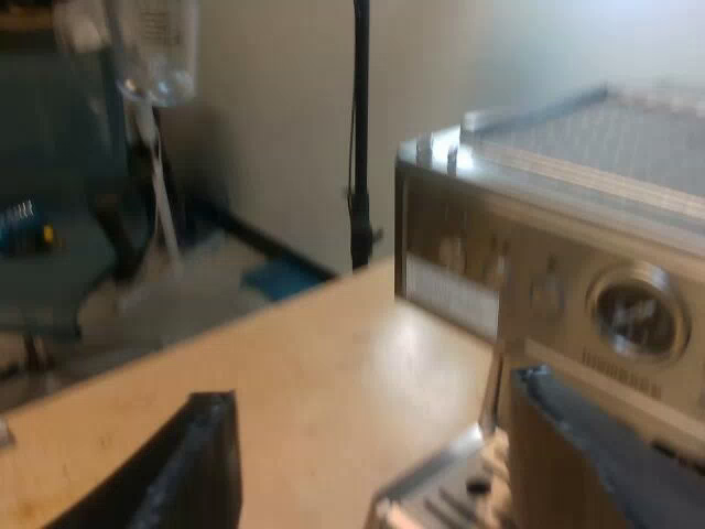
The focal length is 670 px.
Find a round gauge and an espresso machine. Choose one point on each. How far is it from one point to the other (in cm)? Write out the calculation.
Round gauge: at (635, 305), depth ≈ 28.7 cm
Espresso machine: at (552, 220), depth ≈ 30.4 cm
Difference in the image plane ≈ 4.8 cm
Depth difference = 30.4 - 28.7 = 1.7 cm
Distance = √(difference in the image plane² + depth difference²) = √(4.8² + 1.7²) = 5.1 cm
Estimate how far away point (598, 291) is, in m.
0.297
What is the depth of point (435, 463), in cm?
52.6
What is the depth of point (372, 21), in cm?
161.1
